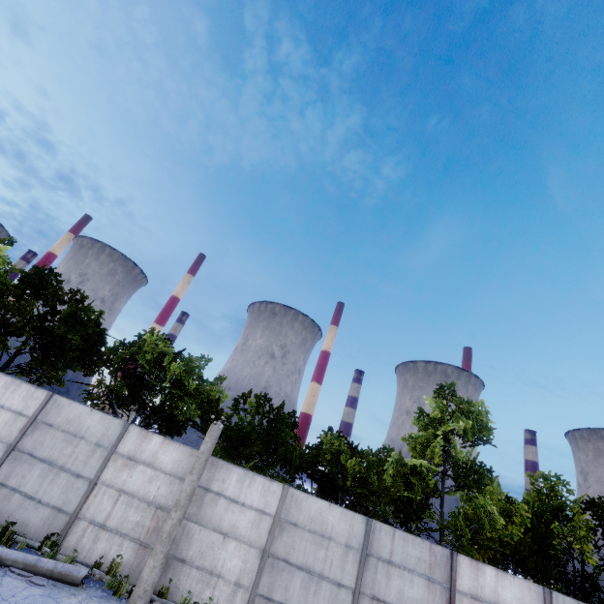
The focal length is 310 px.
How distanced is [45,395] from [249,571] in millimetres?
9044

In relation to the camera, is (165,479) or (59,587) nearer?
(59,587)

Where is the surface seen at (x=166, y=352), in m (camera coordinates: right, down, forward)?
(-6.91, 2.65, 15.62)

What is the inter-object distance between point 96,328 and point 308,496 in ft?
46.6

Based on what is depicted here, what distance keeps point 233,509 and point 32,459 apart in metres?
6.76

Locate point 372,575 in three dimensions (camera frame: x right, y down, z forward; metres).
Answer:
(2.14, 8.46, 9.58)

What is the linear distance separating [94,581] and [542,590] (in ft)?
43.1

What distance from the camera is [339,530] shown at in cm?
994

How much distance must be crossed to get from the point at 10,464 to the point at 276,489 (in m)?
8.60

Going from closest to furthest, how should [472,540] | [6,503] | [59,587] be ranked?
1. [59,587]
2. [6,503]
3. [472,540]

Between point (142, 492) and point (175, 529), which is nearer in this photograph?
point (175, 529)

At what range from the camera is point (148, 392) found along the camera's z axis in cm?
1752

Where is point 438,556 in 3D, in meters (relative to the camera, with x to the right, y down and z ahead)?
(4.39, 8.22, 10.04)

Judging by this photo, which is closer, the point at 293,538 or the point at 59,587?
the point at 59,587

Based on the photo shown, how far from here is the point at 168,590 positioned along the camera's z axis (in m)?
8.66

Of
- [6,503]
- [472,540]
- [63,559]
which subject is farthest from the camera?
[472,540]

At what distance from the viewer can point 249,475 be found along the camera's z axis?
10.4m

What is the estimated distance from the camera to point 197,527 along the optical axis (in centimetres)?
960

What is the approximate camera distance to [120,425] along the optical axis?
1073 cm

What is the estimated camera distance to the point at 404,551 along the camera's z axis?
1000cm

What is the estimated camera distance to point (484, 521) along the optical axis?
1112cm

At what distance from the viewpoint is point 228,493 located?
10.1m

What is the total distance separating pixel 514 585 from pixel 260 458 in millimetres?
10477
